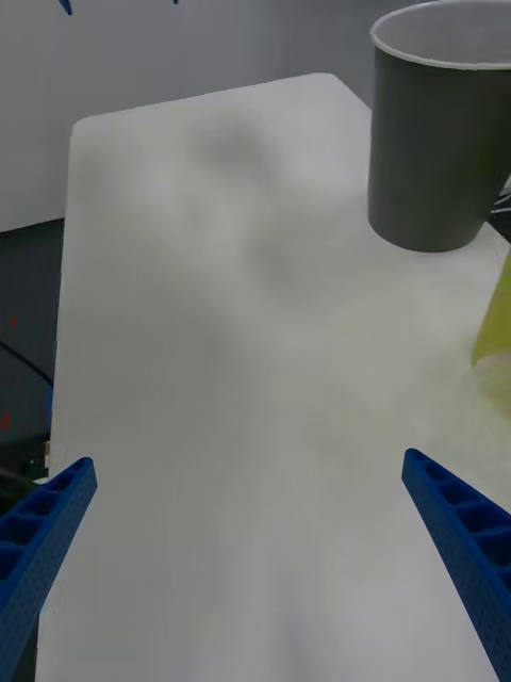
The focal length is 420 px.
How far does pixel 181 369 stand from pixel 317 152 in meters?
0.507

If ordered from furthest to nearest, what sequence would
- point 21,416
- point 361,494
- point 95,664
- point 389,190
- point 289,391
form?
point 21,416 > point 389,190 > point 289,391 > point 361,494 > point 95,664

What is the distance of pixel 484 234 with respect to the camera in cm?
57.3

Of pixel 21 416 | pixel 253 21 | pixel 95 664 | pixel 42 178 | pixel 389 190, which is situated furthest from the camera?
pixel 42 178

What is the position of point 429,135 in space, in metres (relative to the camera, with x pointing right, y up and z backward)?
(0.188, 0.220, -0.437)

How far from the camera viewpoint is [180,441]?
0.414 meters

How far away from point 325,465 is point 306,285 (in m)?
0.243

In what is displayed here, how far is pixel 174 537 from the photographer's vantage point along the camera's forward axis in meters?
0.357

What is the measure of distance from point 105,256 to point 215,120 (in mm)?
449

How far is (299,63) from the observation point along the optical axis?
177.7 cm

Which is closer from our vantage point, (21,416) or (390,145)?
(390,145)

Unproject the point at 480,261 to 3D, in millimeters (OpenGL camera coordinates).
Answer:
(299, 108, -542)

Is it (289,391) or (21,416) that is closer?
(289,391)

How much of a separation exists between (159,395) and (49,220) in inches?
73.91

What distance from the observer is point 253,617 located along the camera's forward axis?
318 millimetres

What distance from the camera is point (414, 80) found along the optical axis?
0.405 meters

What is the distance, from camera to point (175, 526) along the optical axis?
0.363m

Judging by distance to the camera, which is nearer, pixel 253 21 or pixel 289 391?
pixel 289 391

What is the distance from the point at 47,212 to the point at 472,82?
1987mm

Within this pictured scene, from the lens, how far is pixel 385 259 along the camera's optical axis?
561mm

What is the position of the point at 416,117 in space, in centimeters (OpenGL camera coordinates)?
(17.2, 23.5, -43.0)

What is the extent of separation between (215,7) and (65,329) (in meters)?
1.603

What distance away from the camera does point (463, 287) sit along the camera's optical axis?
51.7 centimetres
